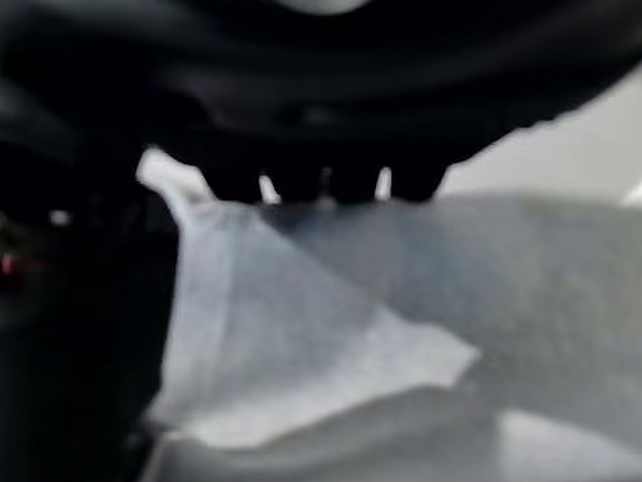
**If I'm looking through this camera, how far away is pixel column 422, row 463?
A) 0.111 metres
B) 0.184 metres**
A)

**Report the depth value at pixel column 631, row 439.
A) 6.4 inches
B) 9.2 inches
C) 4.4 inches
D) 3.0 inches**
C)

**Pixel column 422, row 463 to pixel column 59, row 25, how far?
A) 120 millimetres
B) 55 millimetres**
A)

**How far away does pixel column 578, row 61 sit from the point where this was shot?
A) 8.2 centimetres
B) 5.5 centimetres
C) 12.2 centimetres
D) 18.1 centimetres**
B)

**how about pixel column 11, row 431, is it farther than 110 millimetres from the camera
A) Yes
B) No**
B)

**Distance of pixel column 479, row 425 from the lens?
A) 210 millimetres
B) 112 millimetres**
B)

